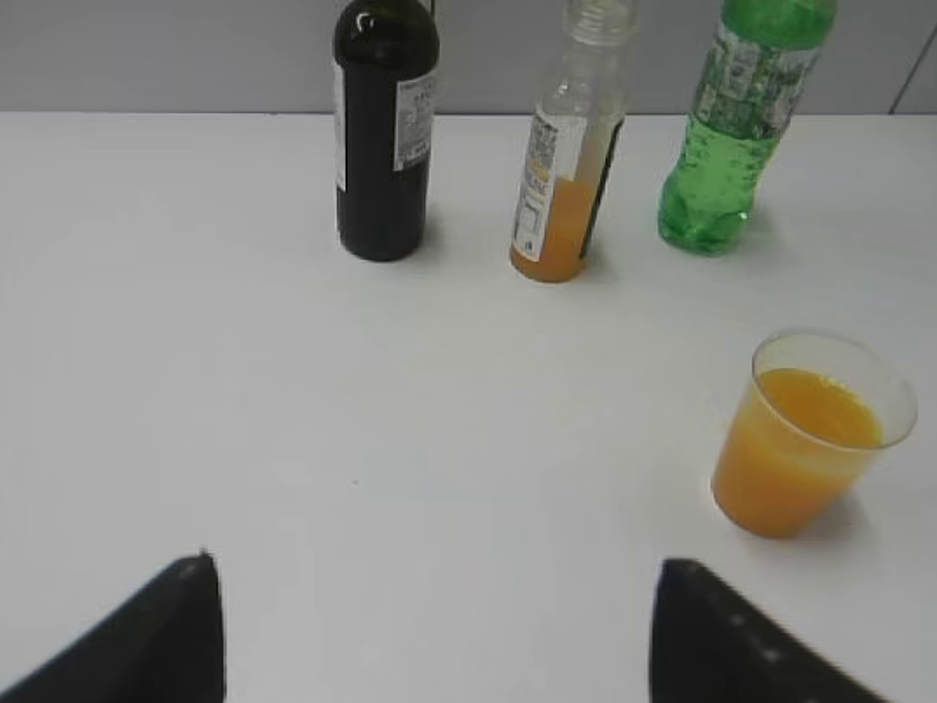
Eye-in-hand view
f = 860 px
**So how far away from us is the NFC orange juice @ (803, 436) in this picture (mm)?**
about 381mm

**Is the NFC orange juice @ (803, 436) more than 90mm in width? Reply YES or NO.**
NO

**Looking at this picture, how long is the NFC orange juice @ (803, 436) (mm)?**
about 84mm

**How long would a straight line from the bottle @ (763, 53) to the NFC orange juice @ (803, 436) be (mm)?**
about 235mm

